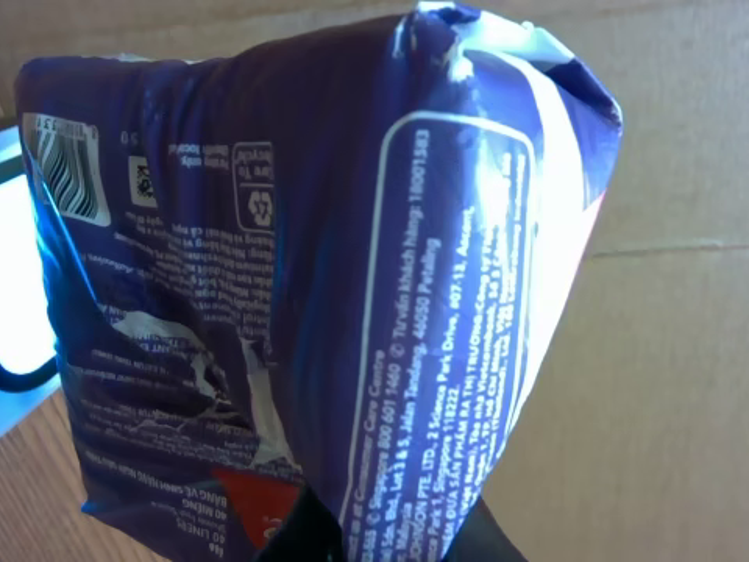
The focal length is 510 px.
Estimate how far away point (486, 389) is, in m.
0.064
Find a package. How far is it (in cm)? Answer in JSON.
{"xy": [319, 197], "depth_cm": 6.4}
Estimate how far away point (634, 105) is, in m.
0.262
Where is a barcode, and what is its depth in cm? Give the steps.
Pixel: (61, 141)
Edge pixels: (58, 119), (73, 218)
Size in pixels = sqrt((73 - 58)^2 + (218 - 119)^2) = 100 px
Real size ≈ 2.0 cm
Depth = focal length * real size / size in pixels = 510 * 2.0 / 100 = 10.2 cm
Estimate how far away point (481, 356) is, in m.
0.063
